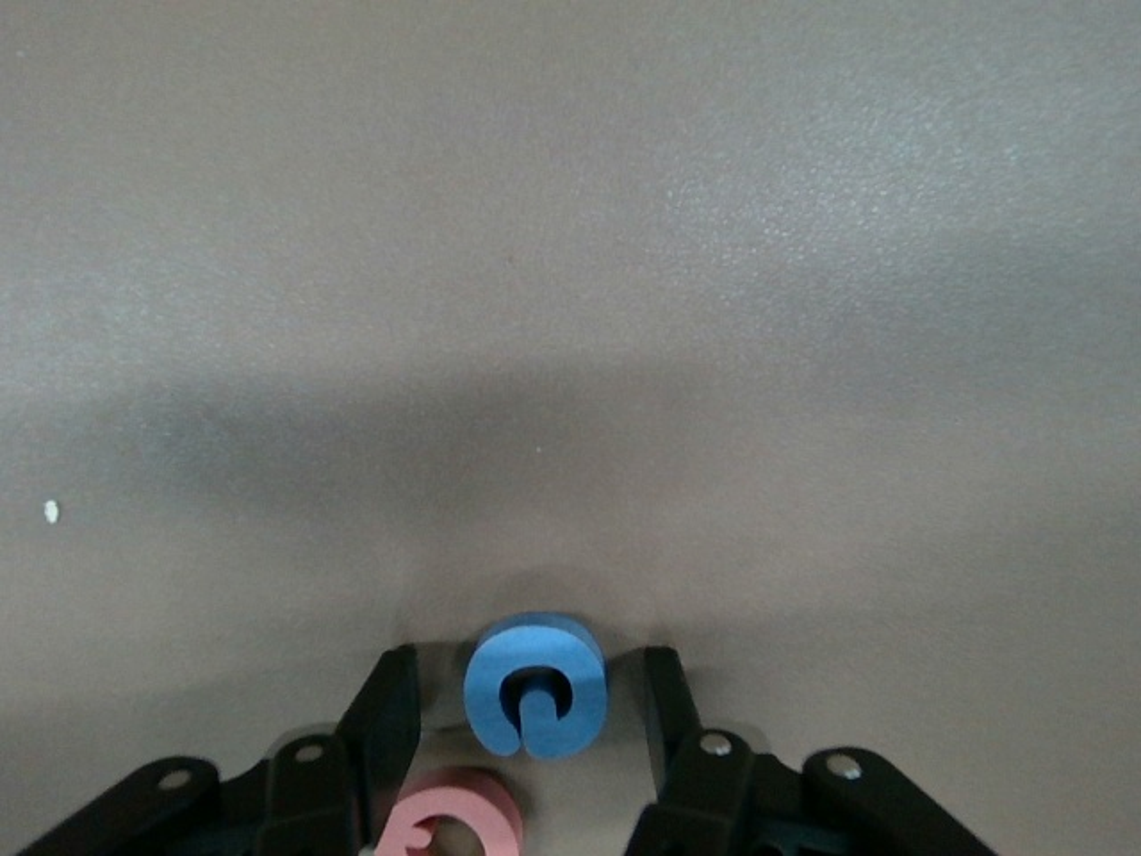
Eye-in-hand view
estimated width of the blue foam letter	3.0 centimeters
